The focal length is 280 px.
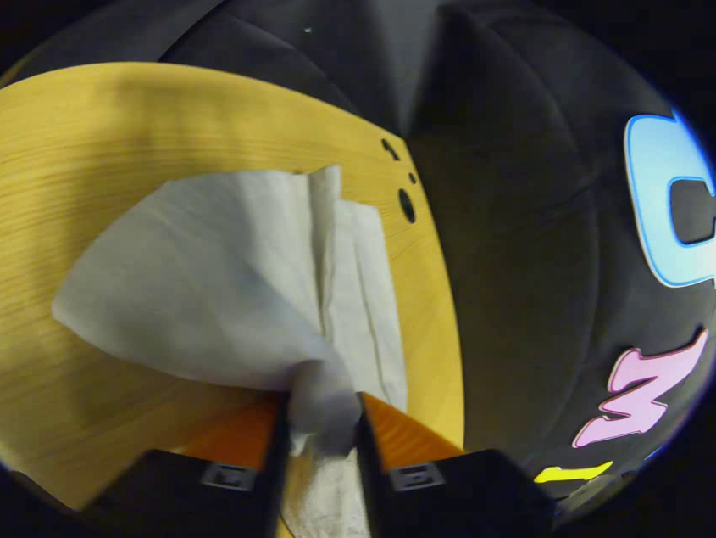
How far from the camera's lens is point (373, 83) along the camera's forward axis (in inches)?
15.12

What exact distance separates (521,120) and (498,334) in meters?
0.436

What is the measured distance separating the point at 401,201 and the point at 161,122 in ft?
1.052

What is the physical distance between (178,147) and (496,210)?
450 mm

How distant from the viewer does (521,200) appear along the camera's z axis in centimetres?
36.7

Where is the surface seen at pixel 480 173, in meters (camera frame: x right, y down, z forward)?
(0.212, -0.184, 0.406)

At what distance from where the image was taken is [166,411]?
0.253 ft

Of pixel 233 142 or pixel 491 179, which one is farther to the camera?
pixel 491 179

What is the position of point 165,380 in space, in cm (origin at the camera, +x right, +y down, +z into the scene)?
(-7.8, 5.2, 8.2)

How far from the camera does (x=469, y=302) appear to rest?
514 millimetres

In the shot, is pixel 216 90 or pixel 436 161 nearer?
pixel 216 90

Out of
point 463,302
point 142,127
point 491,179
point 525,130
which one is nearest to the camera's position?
point 142,127

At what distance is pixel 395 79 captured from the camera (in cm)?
37.3

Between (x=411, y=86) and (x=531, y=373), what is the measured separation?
0.655 m

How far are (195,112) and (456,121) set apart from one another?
0.427 meters

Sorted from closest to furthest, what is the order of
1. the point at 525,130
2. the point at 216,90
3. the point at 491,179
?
the point at 216,90
the point at 525,130
the point at 491,179

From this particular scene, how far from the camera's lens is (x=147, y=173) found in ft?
0.298

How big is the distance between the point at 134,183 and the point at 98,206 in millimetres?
22

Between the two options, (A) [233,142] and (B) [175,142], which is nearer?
(B) [175,142]

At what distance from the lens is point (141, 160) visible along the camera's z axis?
0.289ft

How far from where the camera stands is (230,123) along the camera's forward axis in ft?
0.456

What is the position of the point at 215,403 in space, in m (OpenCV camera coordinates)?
(-0.063, 0.070, 0.097)

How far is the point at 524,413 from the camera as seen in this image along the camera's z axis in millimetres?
450
